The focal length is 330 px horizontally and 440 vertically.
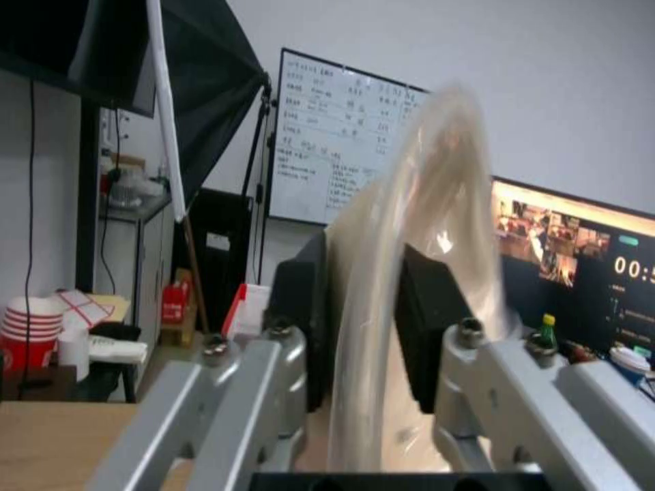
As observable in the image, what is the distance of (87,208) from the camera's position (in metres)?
1.076

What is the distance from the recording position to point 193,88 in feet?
3.346

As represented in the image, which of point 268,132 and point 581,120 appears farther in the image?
point 581,120

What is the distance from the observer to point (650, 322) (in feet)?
3.327

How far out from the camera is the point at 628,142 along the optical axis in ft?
9.713

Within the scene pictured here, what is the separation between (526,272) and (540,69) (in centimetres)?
226.4

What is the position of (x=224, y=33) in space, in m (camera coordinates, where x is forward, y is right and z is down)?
(1.077, -0.333, -0.519)

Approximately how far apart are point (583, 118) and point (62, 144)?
3.606 m

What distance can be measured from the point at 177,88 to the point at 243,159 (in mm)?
1462

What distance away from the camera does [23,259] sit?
2.664 ft

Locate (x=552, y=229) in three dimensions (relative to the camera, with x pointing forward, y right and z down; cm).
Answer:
(109.8, 75.5, -3.9)

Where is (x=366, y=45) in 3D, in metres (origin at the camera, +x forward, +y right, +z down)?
(2.467, 0.293, -1.120)

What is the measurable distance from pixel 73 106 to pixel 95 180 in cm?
18.7

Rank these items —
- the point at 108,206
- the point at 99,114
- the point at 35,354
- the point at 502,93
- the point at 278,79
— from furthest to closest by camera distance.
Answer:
1. the point at 502,93
2. the point at 278,79
3. the point at 108,206
4. the point at 99,114
5. the point at 35,354

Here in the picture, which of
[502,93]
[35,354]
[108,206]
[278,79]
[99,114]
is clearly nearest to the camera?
[35,354]

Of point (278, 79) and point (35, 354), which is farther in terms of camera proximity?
point (278, 79)

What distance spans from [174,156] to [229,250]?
5.013ft

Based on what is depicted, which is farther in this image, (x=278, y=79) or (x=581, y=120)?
(x=581, y=120)

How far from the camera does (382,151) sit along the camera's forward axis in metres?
2.530

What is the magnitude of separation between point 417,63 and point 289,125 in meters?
1.078

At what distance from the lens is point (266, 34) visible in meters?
2.328

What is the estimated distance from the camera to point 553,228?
1097 millimetres

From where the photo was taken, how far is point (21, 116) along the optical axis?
73.4 cm
